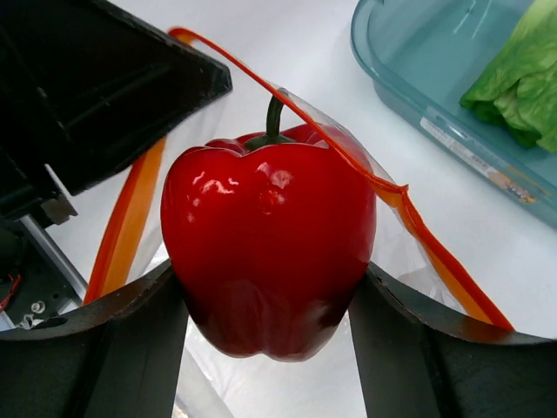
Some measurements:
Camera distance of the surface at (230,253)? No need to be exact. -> 0.10 metres.
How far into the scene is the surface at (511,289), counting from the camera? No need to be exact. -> 0.32 metres.
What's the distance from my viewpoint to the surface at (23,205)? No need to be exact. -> 0.09 metres.
